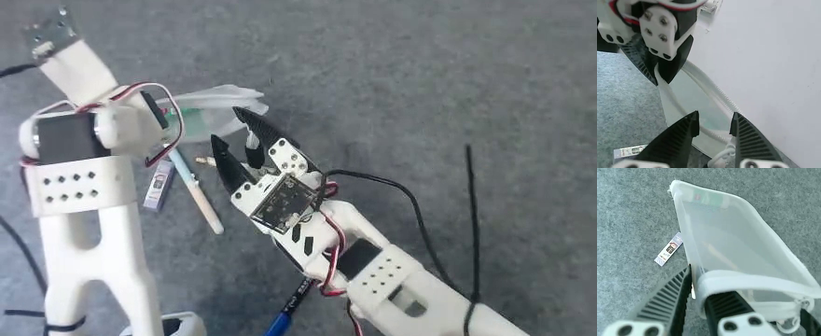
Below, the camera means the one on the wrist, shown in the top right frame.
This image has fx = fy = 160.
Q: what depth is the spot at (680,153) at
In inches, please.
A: Depth: 3.4 inches.
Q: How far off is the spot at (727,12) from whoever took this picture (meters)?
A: 0.518 meters or so.
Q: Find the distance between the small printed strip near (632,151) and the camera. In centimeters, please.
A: The depth is 25.7 centimeters.
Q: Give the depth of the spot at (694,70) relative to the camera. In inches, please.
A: 6.9 inches, roughly.
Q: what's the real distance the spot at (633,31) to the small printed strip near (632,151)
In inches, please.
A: roughly 8.6 inches
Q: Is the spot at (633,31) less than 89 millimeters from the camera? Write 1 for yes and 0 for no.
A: 0
